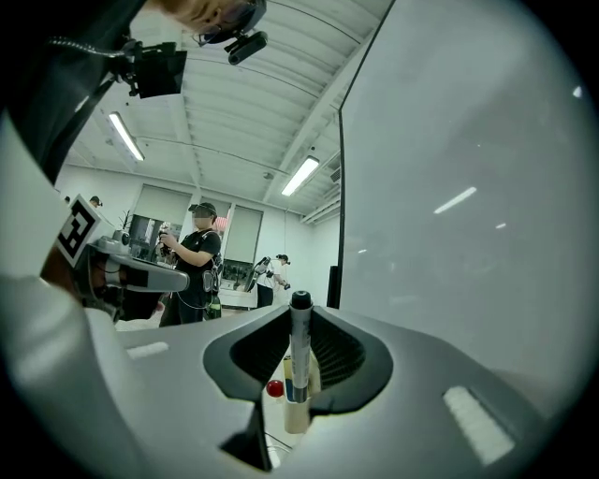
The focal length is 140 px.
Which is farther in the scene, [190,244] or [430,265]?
[190,244]

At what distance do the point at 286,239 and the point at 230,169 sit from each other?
2179mm

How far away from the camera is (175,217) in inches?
113.73

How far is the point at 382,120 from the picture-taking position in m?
0.188

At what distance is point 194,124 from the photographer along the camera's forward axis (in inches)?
57.99

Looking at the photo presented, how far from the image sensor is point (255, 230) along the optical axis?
3.648m

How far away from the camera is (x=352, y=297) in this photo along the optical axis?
234 mm

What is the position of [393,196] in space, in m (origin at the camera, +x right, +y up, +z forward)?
(0.127, 0.053, 0.170)

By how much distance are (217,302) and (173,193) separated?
361.4 cm

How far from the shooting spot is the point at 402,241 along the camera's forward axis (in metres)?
0.148

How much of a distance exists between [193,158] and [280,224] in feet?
8.391

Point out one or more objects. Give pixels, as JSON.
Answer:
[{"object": "marker", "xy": [299, 345]}]

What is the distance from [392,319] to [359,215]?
0.180 metres

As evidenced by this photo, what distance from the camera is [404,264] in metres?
0.141

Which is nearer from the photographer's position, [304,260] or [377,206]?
[377,206]

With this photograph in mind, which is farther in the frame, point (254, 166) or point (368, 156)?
point (254, 166)

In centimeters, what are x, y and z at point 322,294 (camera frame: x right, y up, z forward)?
(49.9, -134.8, 308.7)

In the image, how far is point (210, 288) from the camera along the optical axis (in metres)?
1.007
